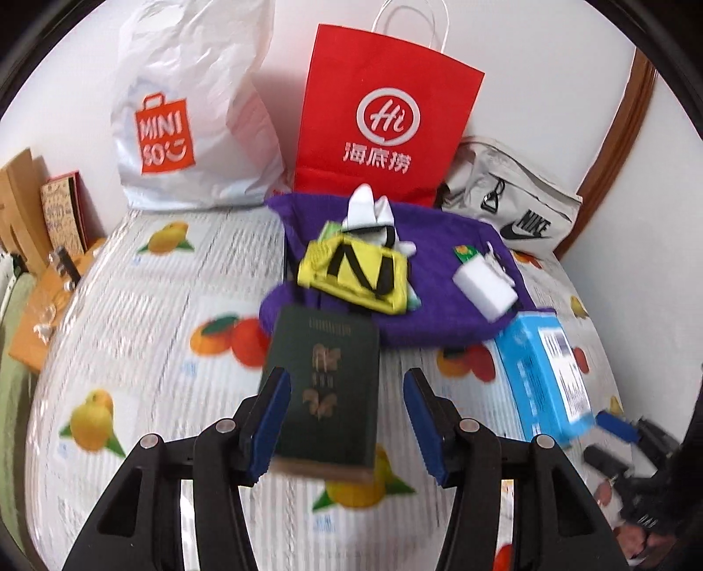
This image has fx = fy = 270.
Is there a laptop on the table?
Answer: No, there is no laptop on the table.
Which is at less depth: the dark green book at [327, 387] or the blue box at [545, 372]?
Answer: The dark green book
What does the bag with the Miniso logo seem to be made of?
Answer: It seems to be made of thin plastic.
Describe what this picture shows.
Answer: A two-fingered black and blue gripper reaches over a table with a fruit-patterned cover, which holds a dark book, a blue box, a purple cloth with small items on it, and several bags against the wall.
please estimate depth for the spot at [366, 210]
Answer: 27.3 centimetres
